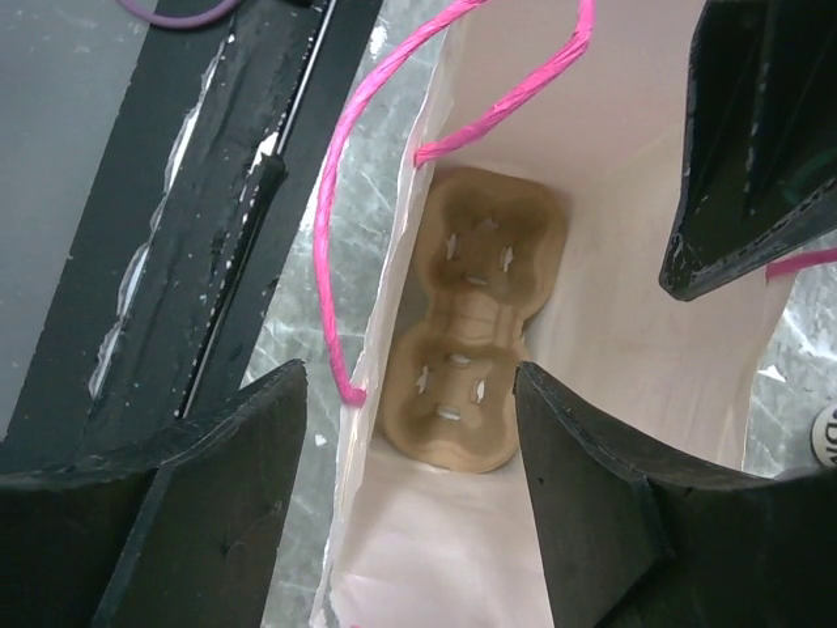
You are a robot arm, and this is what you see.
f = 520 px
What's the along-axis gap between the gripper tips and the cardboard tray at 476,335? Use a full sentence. The cardboard tray at 476,335 lies ahead of the gripper tips, along the gripper axis, by 5.7 in.
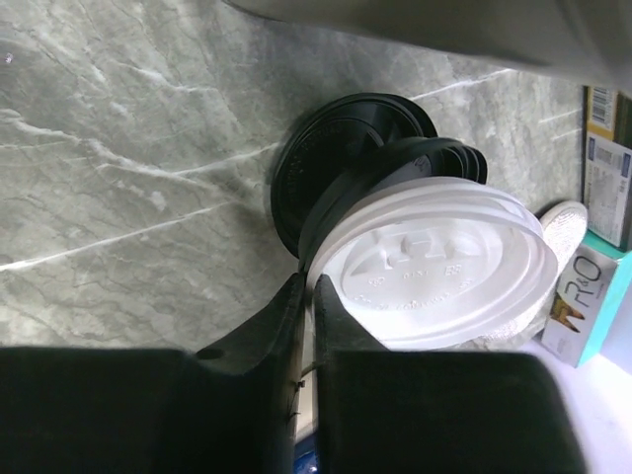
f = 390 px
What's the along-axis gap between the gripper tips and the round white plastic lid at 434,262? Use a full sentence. The round white plastic lid at 434,262 lies ahead of the gripper tips, along the gripper axis, by 0.7 in.
